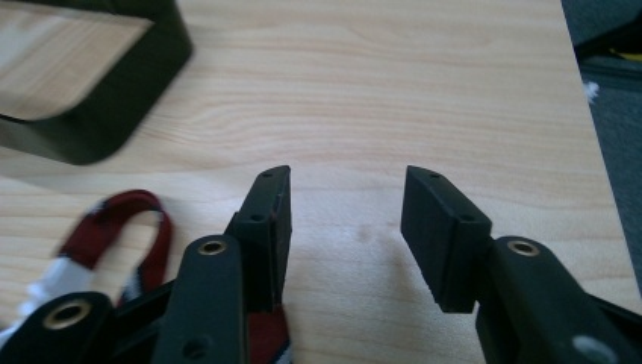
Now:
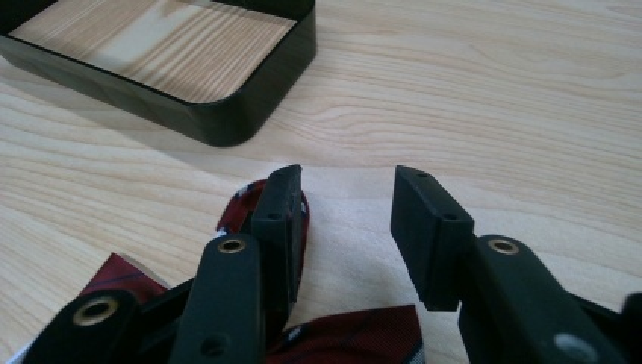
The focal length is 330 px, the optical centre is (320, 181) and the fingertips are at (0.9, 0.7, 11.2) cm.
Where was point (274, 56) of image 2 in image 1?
[133, 59]
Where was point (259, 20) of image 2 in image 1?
[128, 25]
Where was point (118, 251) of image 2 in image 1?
out of view
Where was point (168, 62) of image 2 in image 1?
[26, 81]
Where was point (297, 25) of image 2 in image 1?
[158, 23]
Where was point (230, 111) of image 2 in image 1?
[86, 123]
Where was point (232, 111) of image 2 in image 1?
[88, 123]
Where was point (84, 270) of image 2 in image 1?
out of view
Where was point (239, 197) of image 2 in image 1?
[93, 217]
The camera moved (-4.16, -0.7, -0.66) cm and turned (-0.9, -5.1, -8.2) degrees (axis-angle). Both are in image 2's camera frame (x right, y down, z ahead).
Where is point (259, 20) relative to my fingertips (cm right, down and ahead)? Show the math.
In image 1: (128, 25)
Lens distortion: small
With the camera's turn undone = (128, 25) rotated by (0.9, 5.1, 8.2) degrees = (187, 3)
Parallax in x = 187 - 259 = -72 px
Pixels from centre = 187 - 320 = -133 px
Depth = (focal length × move right - pixels from centre × move ahead) / parallax = (330 × (-4.16) - (-133) × (-0.66)) / (-72) = (-1372.8 - 87.78) / (-72) = -1460.58 / (-72) = 20.3 cm
Right of the camera = (x - centre x) × depth / focal length = (259 - 320) × 20.3 / 330 = -3.8 cm
Down from the camera = (y - centre y) × depth / focal length = (20 - 181) × 20.3 / 330 = -9.9 cm
From the fingertips = (right, down, depth) - fingertips = (-3.8, -9.9, 20.3) - (0.9, 0.7, 11.2) = (-4.7, -10.6, 9.1) cm
Between the fingers? no
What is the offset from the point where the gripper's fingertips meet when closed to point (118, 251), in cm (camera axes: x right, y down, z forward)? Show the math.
In image 1: out of view, so can't triangulate
Estimated depth ≈ 14.0 cm
Right of the camera = (x - centre x) × depth / focal length = (118 - 320) × 14.0 / 330 = -8.6 cm
Down from the camera = (y - centre y) × depth / focal length = (251 - 181) × 14.0 / 330 = 3.0 cm
From the fingertips = (right, down, depth) - fingertips = (-8.6, 3.0, 14.0) - (0.9, 0.7, 11.2) = (-9.5, 2.3, 2.8) cm
Between the fingers? no
